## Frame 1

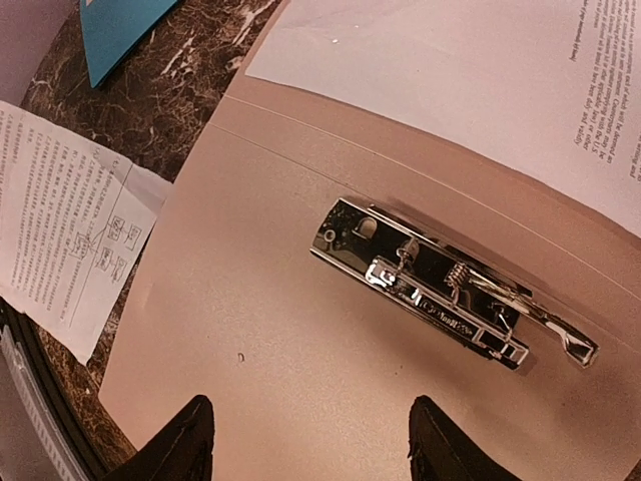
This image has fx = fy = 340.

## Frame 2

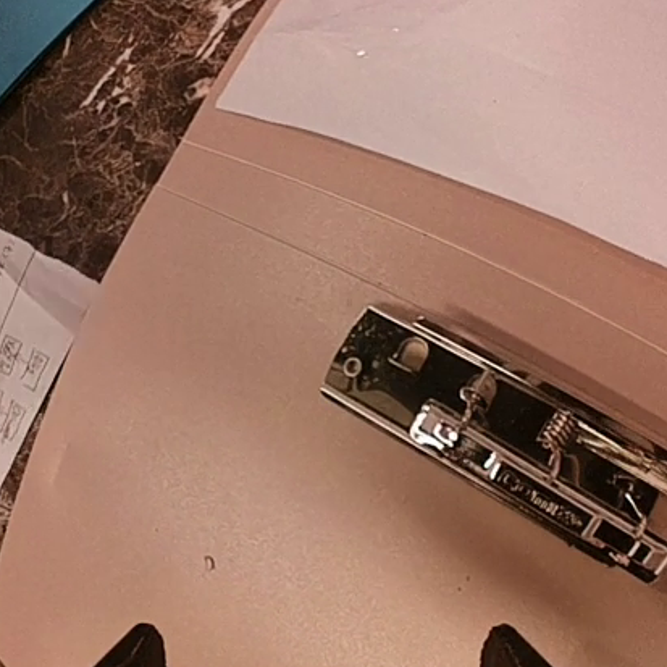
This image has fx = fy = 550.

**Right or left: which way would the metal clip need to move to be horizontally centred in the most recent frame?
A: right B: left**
B

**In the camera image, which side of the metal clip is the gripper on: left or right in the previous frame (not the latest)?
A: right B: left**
B

